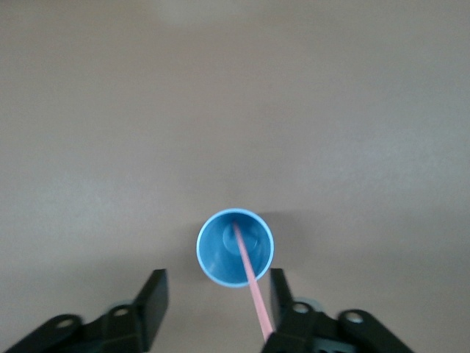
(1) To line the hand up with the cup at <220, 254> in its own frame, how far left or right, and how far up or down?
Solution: left 0.01 m, down 0.06 m
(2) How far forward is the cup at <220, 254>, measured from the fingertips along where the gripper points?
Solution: 0.18 m
